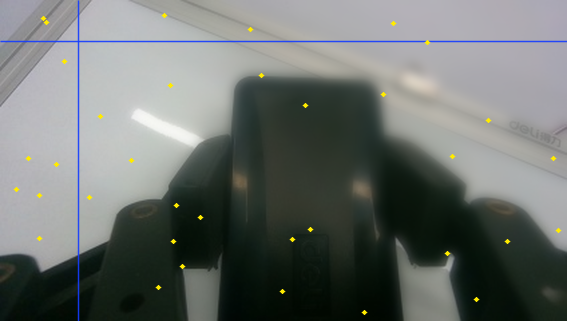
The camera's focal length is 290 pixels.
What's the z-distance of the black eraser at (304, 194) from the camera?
Depth: 8.3 cm.
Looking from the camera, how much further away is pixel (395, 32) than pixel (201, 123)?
2.8 cm, approximately.
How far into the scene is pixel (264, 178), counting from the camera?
Somewhere near 8.5 cm.
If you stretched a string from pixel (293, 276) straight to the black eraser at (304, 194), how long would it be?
roughly 2.2 cm
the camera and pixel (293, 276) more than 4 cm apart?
Yes.
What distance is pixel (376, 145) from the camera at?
Estimated at 9.1 cm.
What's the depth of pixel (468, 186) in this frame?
Estimated at 11.9 cm.
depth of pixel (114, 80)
The camera is 12.8 cm from pixel (114, 80).
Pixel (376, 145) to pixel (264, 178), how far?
~3.7 cm
